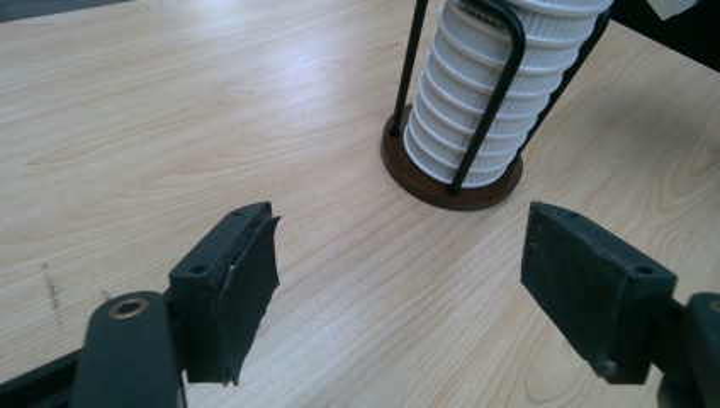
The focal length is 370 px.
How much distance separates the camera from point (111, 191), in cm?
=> 23
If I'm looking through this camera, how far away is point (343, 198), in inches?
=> 10
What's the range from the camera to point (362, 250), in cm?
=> 23
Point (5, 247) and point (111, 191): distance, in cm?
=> 6
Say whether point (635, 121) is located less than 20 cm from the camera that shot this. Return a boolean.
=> false
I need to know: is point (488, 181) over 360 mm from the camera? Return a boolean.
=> false
